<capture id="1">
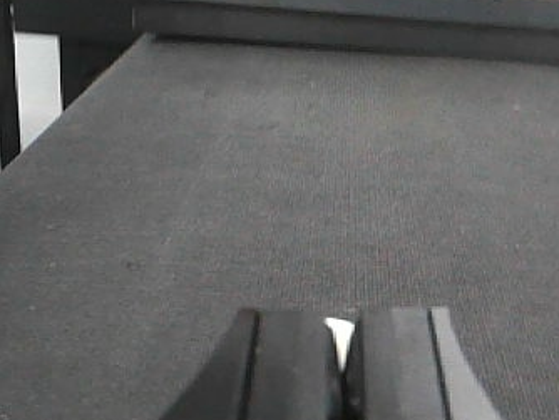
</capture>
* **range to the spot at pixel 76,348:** 392mm
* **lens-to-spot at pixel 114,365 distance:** 390mm
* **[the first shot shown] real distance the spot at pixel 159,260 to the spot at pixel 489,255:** 191mm
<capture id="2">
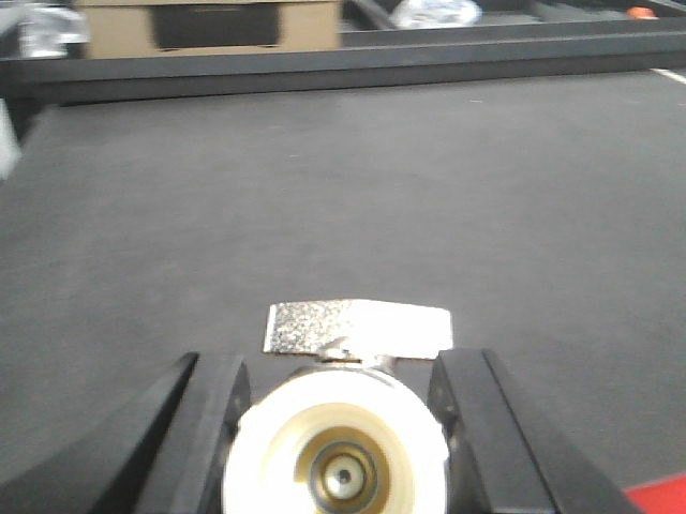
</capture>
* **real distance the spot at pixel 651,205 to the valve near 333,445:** 762mm
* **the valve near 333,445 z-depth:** 103mm
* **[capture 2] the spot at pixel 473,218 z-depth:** 694mm
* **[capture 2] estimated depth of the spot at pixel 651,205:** 723mm
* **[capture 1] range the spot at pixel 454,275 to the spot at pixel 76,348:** 206mm
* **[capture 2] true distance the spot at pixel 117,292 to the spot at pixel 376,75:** 711mm
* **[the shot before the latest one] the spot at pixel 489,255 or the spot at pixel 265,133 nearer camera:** The spot at pixel 489,255
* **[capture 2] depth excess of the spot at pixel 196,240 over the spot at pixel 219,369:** 553mm
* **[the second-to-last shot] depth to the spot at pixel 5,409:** 354mm
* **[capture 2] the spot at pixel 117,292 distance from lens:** 576mm
